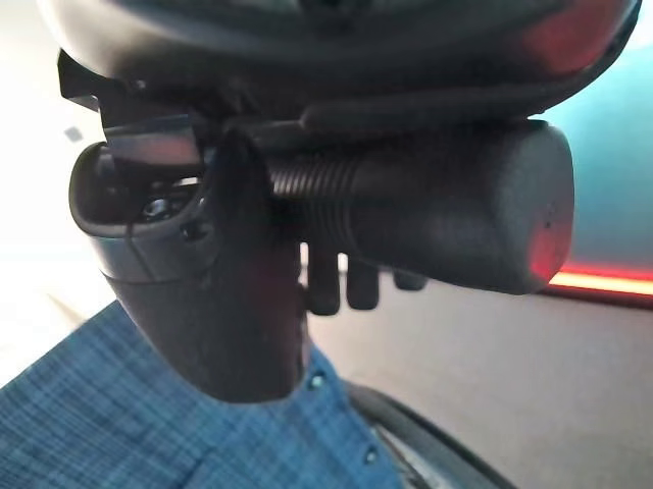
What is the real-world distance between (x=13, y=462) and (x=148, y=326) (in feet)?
0.244

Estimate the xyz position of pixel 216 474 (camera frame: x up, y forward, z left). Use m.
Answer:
(-0.100, 0.141, 0.050)

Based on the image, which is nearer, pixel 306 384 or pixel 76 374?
pixel 76 374

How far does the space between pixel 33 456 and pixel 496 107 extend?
152 millimetres

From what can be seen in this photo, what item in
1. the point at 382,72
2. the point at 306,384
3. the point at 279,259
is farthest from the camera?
the point at 306,384

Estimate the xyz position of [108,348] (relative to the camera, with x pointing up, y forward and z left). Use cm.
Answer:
(-3.2, 10.5, 7.4)

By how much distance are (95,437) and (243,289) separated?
89 mm

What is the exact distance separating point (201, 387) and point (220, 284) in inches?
1.39

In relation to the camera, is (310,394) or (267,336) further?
(310,394)

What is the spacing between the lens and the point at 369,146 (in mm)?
66

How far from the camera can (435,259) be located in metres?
0.061

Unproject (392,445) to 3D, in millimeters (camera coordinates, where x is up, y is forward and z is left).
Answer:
(-171, 275, -59)

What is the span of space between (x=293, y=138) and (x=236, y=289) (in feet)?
0.113

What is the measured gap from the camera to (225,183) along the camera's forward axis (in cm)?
5.8

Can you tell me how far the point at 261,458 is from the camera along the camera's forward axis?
0.161 m

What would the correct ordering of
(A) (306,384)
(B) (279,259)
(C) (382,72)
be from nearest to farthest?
(C) (382,72)
(B) (279,259)
(A) (306,384)

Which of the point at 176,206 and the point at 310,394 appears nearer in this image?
the point at 176,206

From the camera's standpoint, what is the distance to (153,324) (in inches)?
2.63

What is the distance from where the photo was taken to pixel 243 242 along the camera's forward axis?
6.3 centimetres

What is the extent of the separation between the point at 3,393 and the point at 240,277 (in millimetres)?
83

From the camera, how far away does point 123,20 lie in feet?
0.133

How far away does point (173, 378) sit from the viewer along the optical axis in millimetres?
121

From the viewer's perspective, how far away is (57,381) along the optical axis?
0.095 metres
